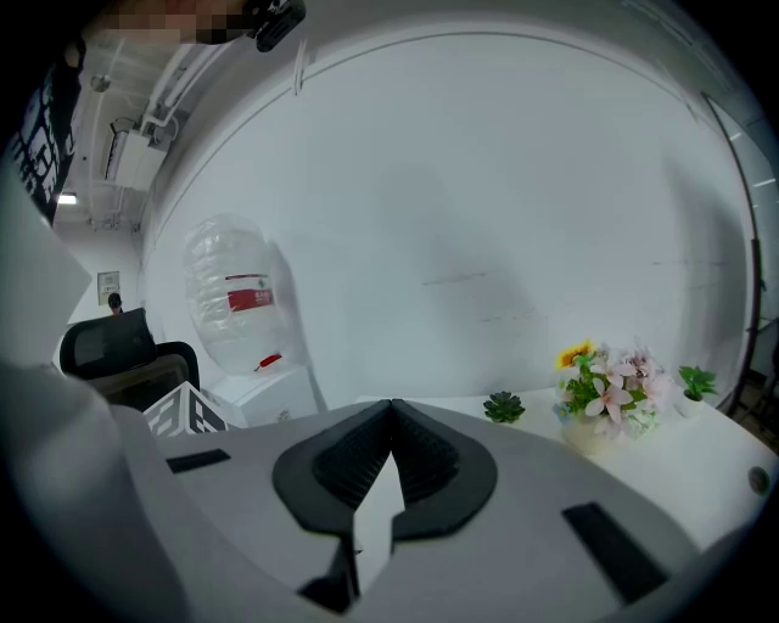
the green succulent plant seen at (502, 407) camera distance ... 27.8 centimetres
